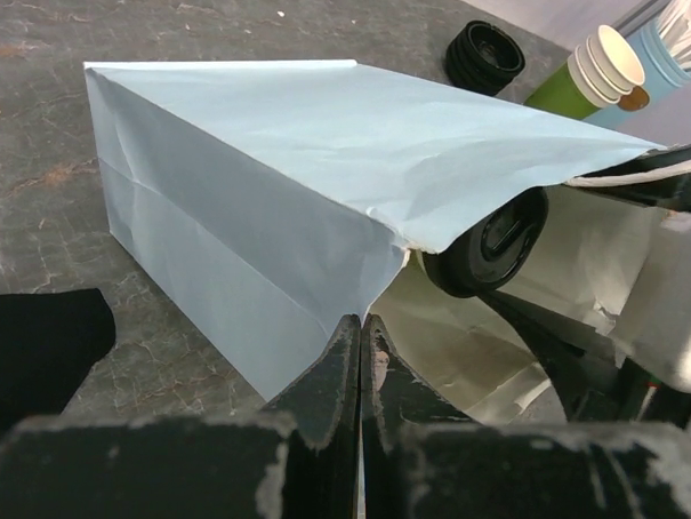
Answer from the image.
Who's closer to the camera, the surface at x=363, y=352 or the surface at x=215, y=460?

The surface at x=215, y=460.

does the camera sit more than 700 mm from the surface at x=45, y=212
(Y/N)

N.

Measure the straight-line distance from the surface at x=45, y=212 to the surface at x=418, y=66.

448 mm.

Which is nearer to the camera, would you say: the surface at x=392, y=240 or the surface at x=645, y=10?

The surface at x=392, y=240.

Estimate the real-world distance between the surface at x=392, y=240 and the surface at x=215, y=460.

110 mm.

